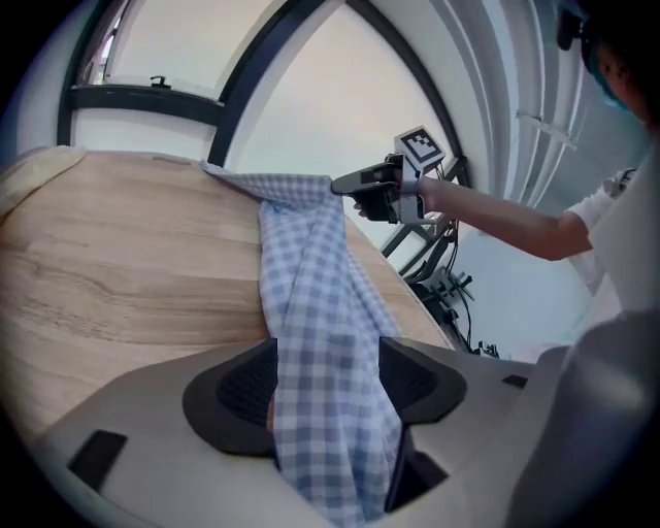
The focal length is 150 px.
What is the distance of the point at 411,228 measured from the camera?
1578 mm

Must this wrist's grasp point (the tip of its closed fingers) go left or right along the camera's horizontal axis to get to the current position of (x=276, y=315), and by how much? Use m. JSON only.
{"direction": "left", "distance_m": 0.065}

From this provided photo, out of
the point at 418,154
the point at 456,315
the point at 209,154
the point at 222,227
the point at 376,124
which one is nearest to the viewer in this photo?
the point at 418,154

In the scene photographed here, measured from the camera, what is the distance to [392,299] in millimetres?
352

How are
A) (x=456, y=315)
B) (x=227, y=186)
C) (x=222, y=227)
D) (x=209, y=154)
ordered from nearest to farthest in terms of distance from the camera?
(x=222, y=227) → (x=227, y=186) → (x=209, y=154) → (x=456, y=315)

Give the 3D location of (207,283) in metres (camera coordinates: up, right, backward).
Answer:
(-0.021, -0.135, -0.145)

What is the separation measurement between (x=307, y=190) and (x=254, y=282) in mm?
198

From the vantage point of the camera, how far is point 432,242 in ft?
6.907

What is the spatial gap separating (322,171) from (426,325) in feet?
3.083

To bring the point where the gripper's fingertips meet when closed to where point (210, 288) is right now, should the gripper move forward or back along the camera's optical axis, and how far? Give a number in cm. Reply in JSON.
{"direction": "forward", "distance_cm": 3.3}

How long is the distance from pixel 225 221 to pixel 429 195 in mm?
346

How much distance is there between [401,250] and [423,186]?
194.4cm

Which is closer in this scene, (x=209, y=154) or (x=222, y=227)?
(x=222, y=227)

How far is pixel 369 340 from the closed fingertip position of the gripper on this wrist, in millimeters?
110

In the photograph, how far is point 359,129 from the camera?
29.25 inches

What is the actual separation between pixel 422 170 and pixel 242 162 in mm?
836

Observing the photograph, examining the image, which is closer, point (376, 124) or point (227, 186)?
point (227, 186)

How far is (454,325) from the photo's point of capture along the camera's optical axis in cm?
238.2

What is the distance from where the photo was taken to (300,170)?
0.814 m

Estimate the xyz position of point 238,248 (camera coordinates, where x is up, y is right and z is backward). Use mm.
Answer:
(24, -135, -208)

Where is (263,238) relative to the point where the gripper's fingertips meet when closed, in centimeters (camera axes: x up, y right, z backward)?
(9.5, -11.6, -12.6)

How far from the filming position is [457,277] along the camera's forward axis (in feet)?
7.107

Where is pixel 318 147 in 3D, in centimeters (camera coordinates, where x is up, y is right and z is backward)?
(65.3, -7.2, -75.3)

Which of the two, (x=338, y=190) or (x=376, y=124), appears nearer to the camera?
(x=338, y=190)

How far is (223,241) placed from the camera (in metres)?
0.198

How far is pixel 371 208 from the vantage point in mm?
272

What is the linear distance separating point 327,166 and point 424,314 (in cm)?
91.6
